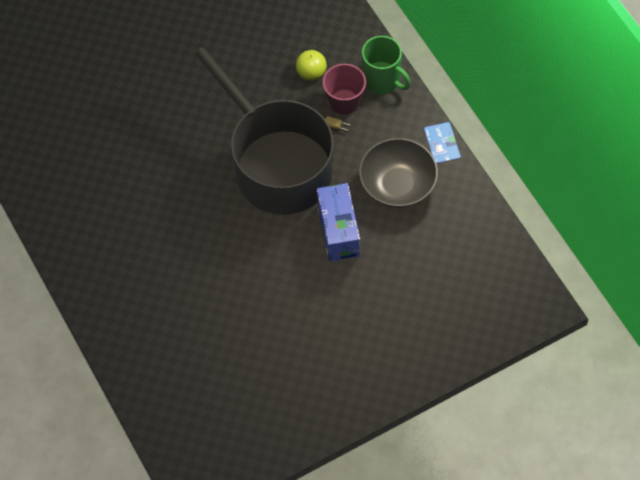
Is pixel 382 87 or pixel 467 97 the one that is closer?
pixel 382 87

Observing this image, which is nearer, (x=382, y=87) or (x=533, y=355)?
(x=382, y=87)

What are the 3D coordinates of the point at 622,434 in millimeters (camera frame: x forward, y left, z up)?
(4144, -695, -447)

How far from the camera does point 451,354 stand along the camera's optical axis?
3448 millimetres

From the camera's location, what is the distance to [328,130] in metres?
3.56

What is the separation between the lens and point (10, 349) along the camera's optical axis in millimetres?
4265

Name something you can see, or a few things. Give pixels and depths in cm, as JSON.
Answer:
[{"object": "box", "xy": [338, 222], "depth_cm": 350.1}, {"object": "pot", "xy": [277, 150], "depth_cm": 365.9}]

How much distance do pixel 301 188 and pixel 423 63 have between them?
1205 mm

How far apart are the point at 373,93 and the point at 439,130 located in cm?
16.1

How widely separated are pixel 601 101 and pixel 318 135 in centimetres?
62.0

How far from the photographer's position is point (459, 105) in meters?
4.56

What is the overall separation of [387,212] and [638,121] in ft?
1.81

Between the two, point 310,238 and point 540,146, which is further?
point 540,146

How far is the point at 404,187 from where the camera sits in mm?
3614

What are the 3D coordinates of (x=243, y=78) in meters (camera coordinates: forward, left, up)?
(3.745, 0.159, 0.335)

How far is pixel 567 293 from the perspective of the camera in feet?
11.50

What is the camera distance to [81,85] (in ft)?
12.28

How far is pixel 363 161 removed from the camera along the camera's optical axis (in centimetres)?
359.7
